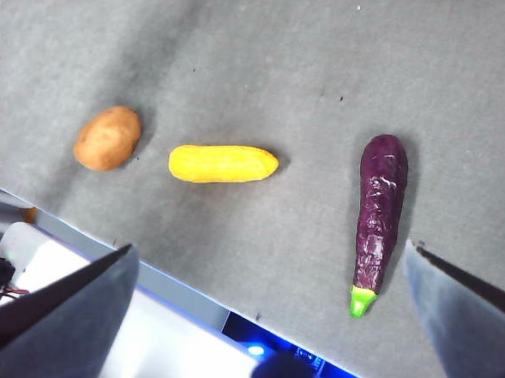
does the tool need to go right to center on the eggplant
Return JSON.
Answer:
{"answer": true}
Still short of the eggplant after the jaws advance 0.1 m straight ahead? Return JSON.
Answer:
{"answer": true}
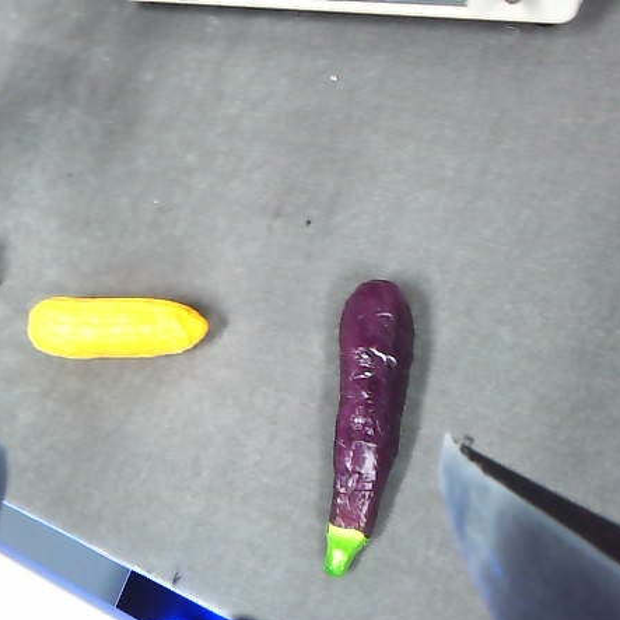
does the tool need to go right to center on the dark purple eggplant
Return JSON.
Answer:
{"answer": true}
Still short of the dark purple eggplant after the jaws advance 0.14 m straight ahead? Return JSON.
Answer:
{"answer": true}
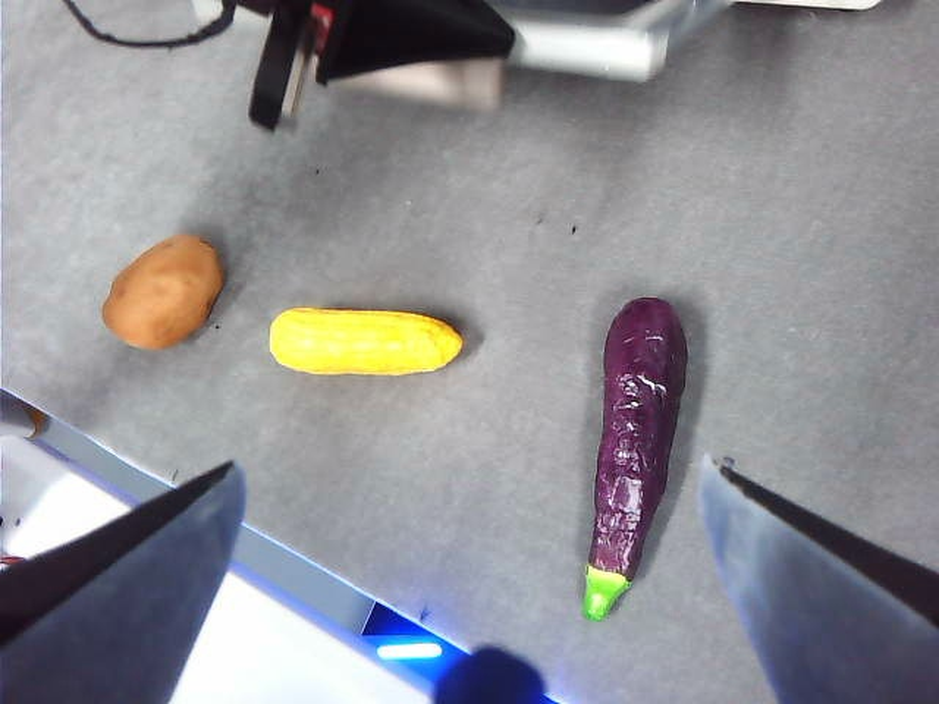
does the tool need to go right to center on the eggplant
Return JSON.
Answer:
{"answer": true}
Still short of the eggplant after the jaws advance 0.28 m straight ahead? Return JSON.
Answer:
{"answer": false}
